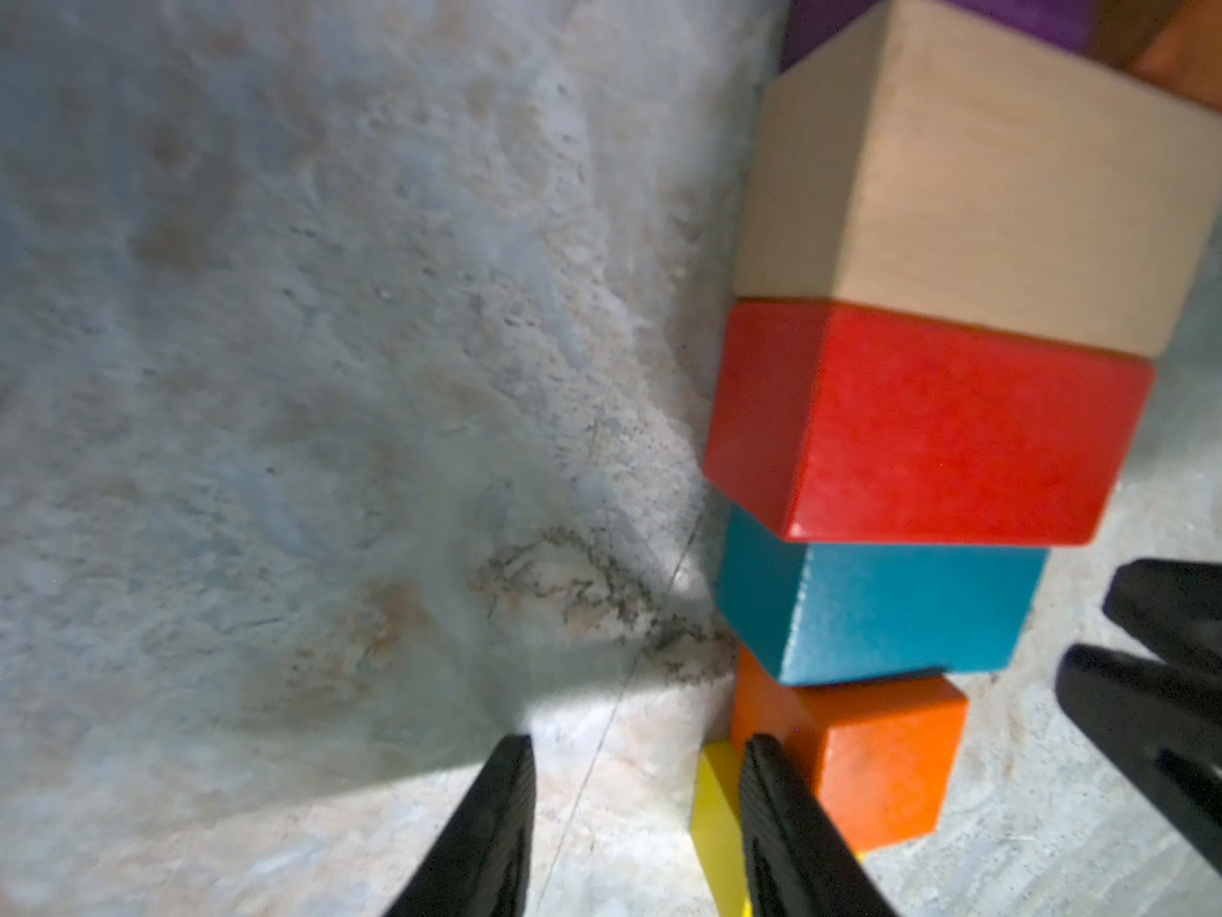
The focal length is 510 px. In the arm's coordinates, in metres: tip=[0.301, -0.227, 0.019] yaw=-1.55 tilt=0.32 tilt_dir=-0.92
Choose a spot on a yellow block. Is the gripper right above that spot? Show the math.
Yellow block: pixel (716, 788)
Spot straight below the gripper: (620, 716)
Offset right in the picture ≈ 0.019 m
Offset up in the picture ≈ -0.014 m
Picture right, in the arm's axes = (cos(yaw), sin(yaw)) = (cos(-1.55), sin(-1.55)) = (0.021, -1.000)
Picture up, in the arm's axes = (-sin(yaw), cos(yaw)) = (1.000, 0.021)
Move = offset right × picture right + offset up × picture up = 0.019 × (0.021, -1.000) + (-0.014) × (1.000, 0.021) = (-0.014, -0.019) m
New position = tip + move = (0.301, -0.227) + (-0.014, -0.019) = (0.287, -0.246) m
Distance to move = √((-0.014)² + (-0.019)²) = 0.024 m
Lined up (within 0.02 m)? 0.024 ≥ 0.02, so no
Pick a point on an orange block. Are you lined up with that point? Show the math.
Orange block: pixel (869, 737)
Spot straight below the gripper: (620, 716)
Offset right in the picture ≈ 0.034 m
Offset up in the picture ≈ 0.013 m (measured in the arm's xy plane; from this camera angle, the point appears below the landing spot)
Picture right, in the arm's axes = (cos(yaw), sin(yaw)) = (cos(-1.55), sin(-1.55)) = (0.021, -1.000)
Picture up, in the arm's axes = (-sin(yaw), cos(yaw)) = (1.000, 0.021)
Move = offset right × picture right + offset up × picture up = 0.034 × (0.021, -1.000) + 0.013 × (1.000, 0.021) = (0.014, -0.034) m
New position = tip + move = (0.301, -0.227) + (0.014, -0.034) = (0.315, -0.261) m
Distance to move = √(0.014² + (-0.034)²) = 0.037 m
Lined up (within 0.02 m)? 0.037 ≥ 0.02, so no
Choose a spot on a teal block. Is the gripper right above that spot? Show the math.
Teal block: pixel (838, 613)
Spot straight below the gripper: (620, 716)
Offset right in the picture ≈ 0.030 m
Offset up in the picture ≈ 0.032 m
Picture right, in the arm's axes = (cos(yaw), sin(yaw)) = (cos(-1.55), sin(-1.55)) = (0.021, -1.000)
Picture up, in the arm's axes = (-sin(yaw), cos(yaw)) = (1.000, 0.021)
Move = offset right × picture right + offset up × picture up = 0.030 × (0.021, -1.000) + 0.032 × (1.000, 0.021) = (0.033, -0.029) m
New position = tip + move = (0.301, -0.227) + (0.033, -0.029) = (0.334, -0.256) m
Distance to move = √(0.033² + (-0.029)²) = 0.044 m
Lined up (within 0.02 m)? 0.044 ≥ 0.02, so no
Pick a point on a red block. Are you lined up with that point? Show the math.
Red block: pixel (895, 428)
Spot straight below the gripper: (620, 716)
Offset right in the picture ≈ 0.030 m
Offset up in the picture ≈ 0.060 m
Picture right, in the arm's axes = (cos(yaw), sin(yaw)) = (cos(-1.55), sin(-1.55)) = (0.021, -1.000)
Picture up, in the arm's axes = (-sin(yaw), cos(yaw)) = (1.000, 0.021)
Move = offset right × picture right + offset up × picture up = 0.030 × (0.021, -1.000) + 0.060 × (1.000, 0.021) = (0.061, -0.029) m
New position = tip + move = (0.301, -0.227) + (0.061, -0.029) = (0.362, -0.256) m
Distance to move = √(0.061² + (-0.029)²) = 0.068 m
Lined up (within 0.02 m)? 0.068 ≥ 0.02, so no
